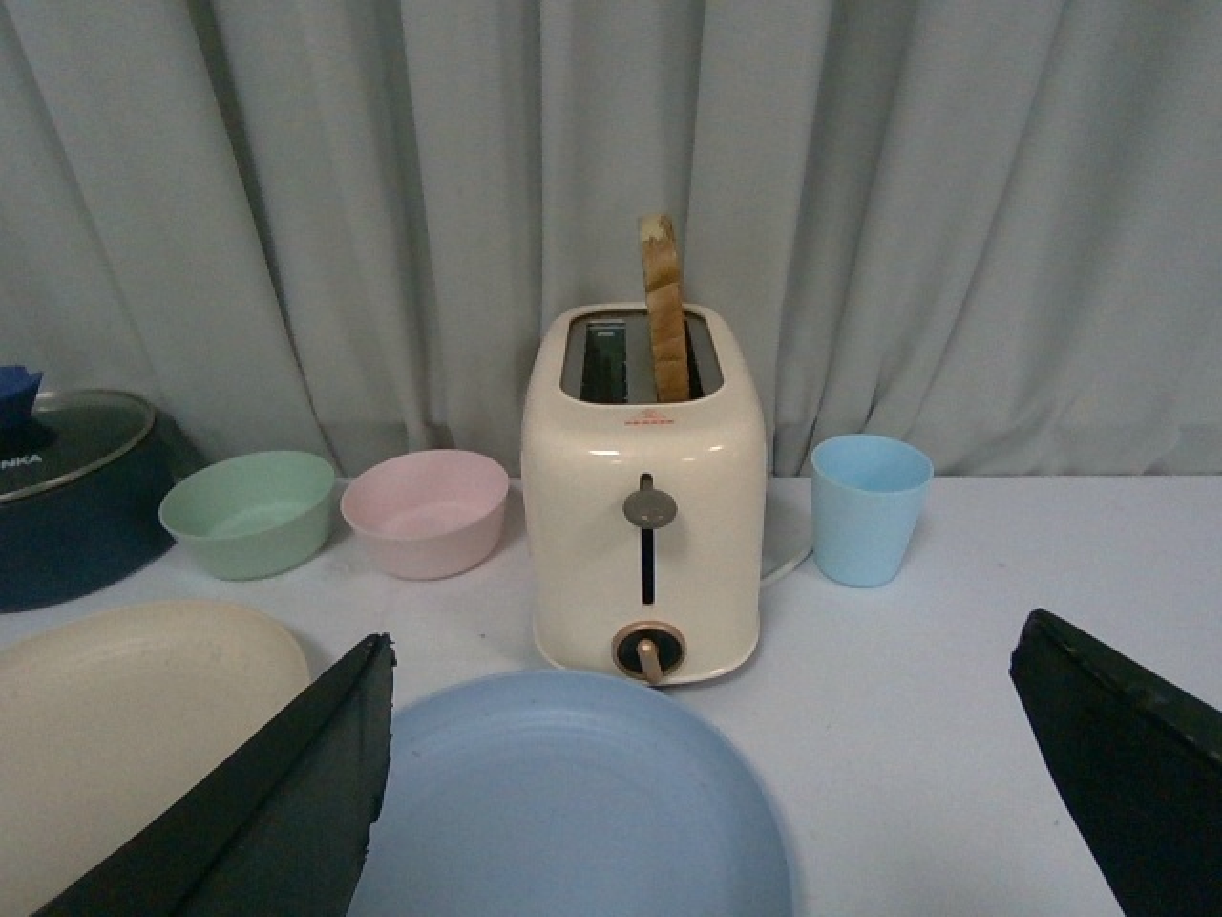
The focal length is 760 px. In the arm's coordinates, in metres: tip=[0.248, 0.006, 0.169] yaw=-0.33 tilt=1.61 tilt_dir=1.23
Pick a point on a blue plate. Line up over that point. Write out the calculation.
Blue plate: pixel (575, 805)
Going straight down, the gripper lands: below the picture
Offset right in the picture ≈ -0.033 m
Offset up in the picture ≈ 0.170 m
Picture right, in the arm's axes = (cos(yaw), sin(yaw)) = (cos(-0.33), sin(-0.33)) = (0.946, -0.324)
Picture up, in the arm's axes = (-sin(yaw), cos(yaw)) = (0.324, 0.946)
Move = offset right × picture right + offset up × picture up = -0.033 × (0.946, -0.324) + 0.170 × (0.324, 0.946) = (0.024, 0.172) m
Goal = tip + move = (0.248, 0.006) + (0.024, 0.172) = (0.272, 0.178) m
Distance to move = √(0.024² + 0.172²) = 0.174 m
Lined up before moving (within 0.02 m)? 0.174 ≥ 0.02, so no
